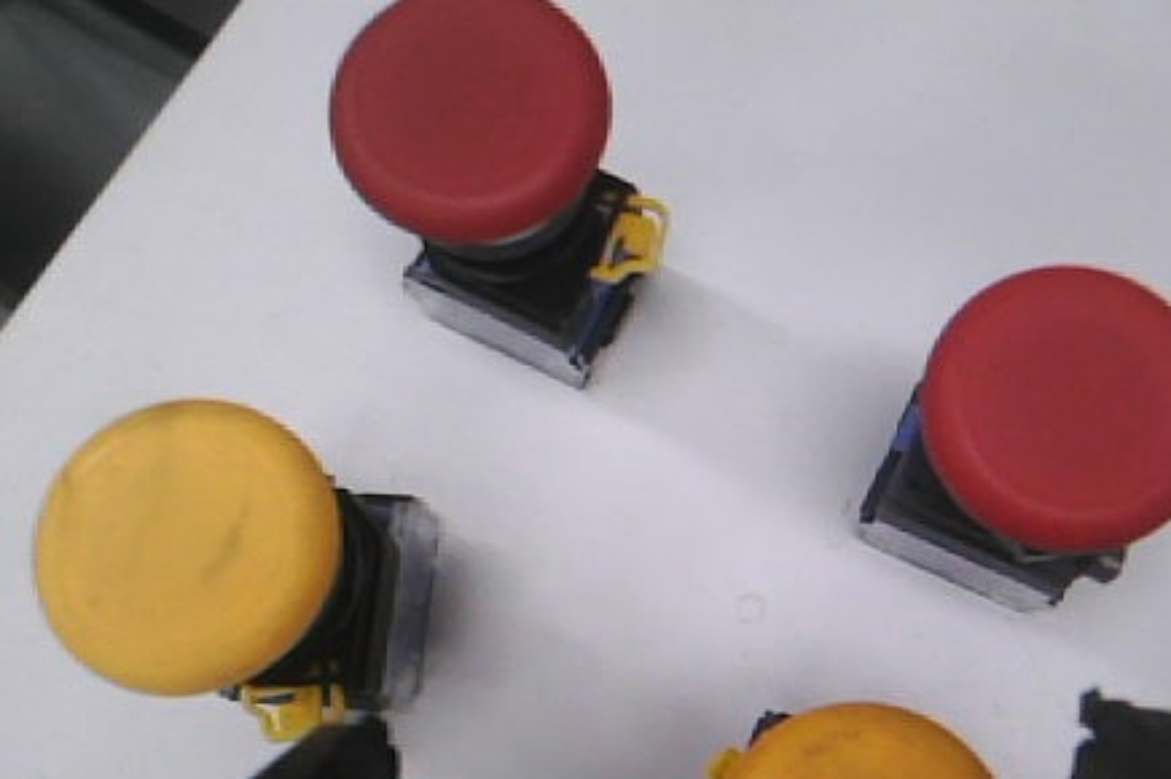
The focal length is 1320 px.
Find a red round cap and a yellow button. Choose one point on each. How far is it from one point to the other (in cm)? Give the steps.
Red round cap: pixel (471, 95), depth ≈ 18.0 cm
Yellow button: pixel (189, 530), depth ≈ 16.8 cm
Difference across the image ≈ 6.7 cm
Depth difference = 18.0 - 16.8 = 1.2 cm
Straight-line distance = √(difference across the image² + depth difference²) = √(6.7² + 1.2²) = 6.8 cm
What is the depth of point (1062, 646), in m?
0.241
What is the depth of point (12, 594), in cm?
24.1
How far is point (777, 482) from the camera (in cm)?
24.6
